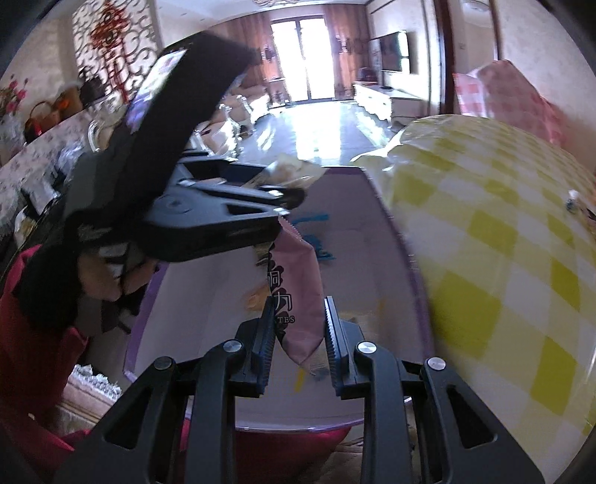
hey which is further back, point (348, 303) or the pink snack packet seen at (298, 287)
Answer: Point (348, 303).
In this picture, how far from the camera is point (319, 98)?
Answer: About 4307 millimetres.
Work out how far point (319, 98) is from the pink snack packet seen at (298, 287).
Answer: About 5372 millimetres.
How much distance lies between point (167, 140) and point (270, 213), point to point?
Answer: About 69 millimetres.
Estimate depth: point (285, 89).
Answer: About 4111 millimetres.
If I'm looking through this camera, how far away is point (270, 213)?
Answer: About 126 millimetres.
